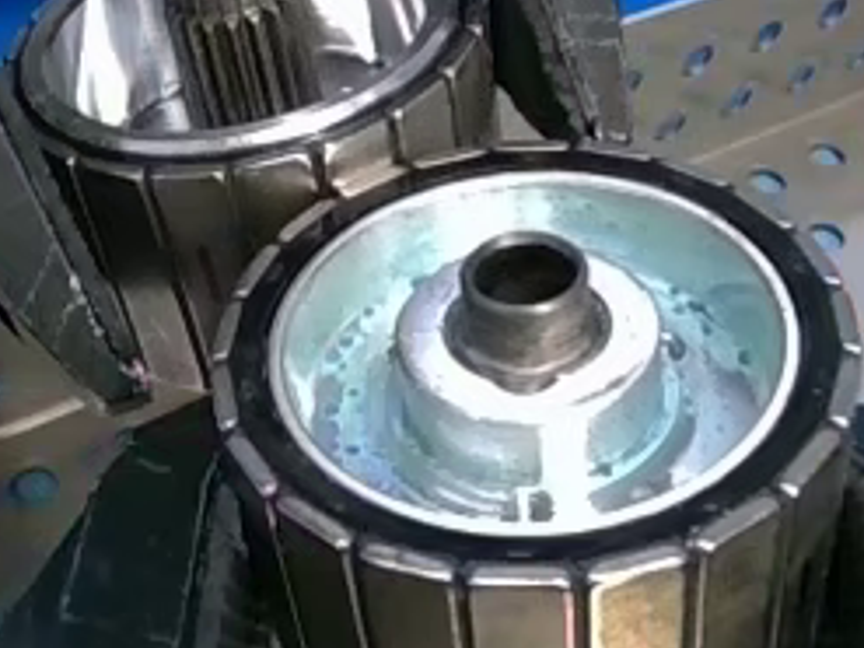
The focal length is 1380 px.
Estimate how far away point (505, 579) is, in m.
0.070
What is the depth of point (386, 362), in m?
0.080
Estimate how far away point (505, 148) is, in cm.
9.4
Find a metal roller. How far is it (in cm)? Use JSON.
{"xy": [533, 390], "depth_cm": 7.2}
